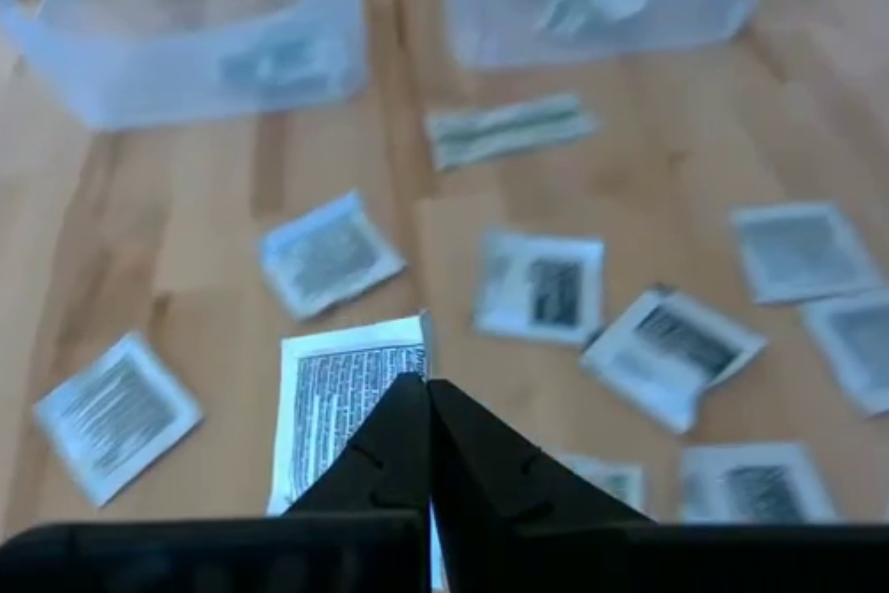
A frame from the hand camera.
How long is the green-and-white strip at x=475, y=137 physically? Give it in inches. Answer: 3.5
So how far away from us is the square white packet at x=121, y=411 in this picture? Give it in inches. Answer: 9.5
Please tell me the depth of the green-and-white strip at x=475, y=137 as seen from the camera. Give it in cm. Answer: 31.6
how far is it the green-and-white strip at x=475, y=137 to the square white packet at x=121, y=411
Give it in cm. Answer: 22.5
